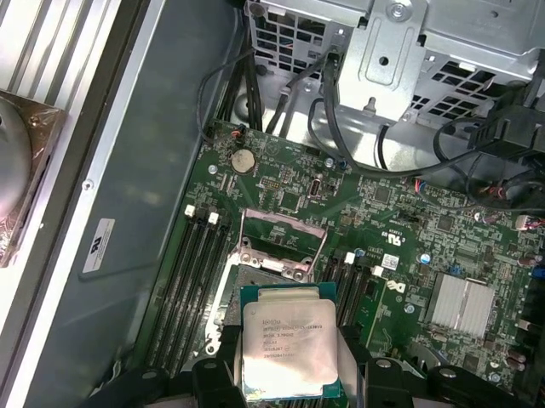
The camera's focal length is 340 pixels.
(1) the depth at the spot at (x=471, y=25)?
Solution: about 21.5 centimetres
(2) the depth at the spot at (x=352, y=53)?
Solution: about 21.5 centimetres
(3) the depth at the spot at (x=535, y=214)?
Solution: about 28.4 centimetres
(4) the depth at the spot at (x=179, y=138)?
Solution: about 24.5 centimetres
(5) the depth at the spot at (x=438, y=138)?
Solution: about 27.9 centimetres
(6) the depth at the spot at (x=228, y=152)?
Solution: about 29.3 centimetres
